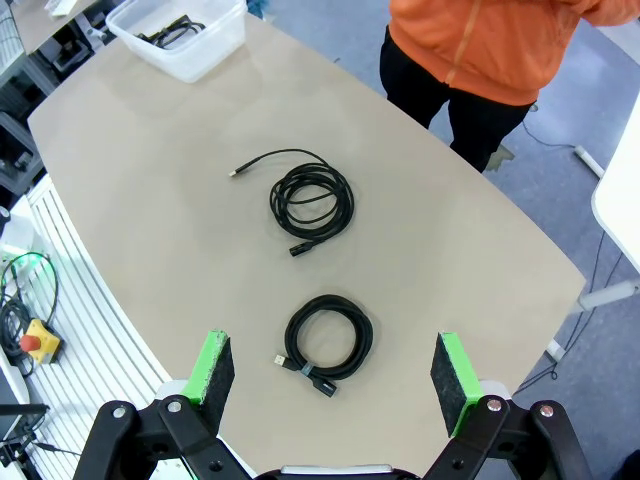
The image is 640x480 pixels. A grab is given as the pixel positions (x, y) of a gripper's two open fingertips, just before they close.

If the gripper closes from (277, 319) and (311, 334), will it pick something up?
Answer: Yes

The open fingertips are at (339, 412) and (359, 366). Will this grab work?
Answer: No

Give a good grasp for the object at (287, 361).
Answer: [[306, 397], [328, 352]]

